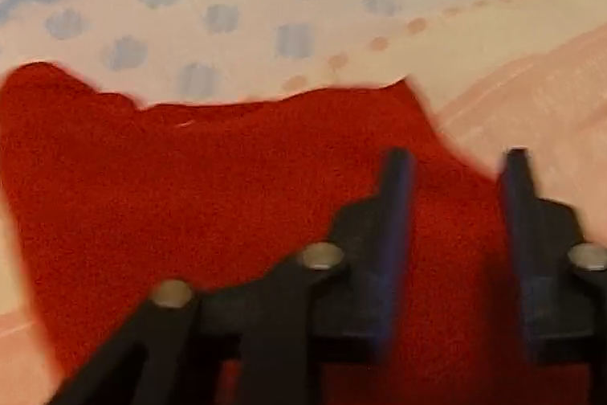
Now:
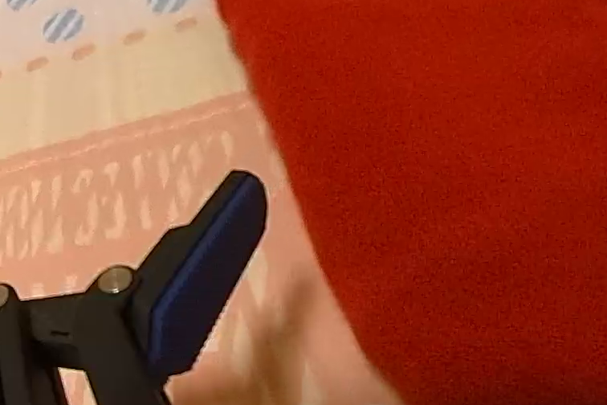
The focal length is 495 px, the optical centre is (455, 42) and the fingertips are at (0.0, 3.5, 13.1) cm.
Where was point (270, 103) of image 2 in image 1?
[49, 326]
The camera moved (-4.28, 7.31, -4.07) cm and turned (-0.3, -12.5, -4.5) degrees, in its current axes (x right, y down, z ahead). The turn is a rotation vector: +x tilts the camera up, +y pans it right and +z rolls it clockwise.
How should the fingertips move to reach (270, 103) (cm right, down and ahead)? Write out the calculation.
In image 1: (49, 326)
Lens distortion: too large to triangulate
Estimated depth ≈ 17.2 cm
Right of the camera ≈ -6.8 cm
Down from the camera ≈ 2.2 cm
From the fingertips = (right, down, depth) - fingertips = (-6.8, 2.2, 17.2) - (0.0, 3.5, 13.1) = (-6.8, -1.3, 4.1) cm
If I closed now, would that point be between the fingertips? no
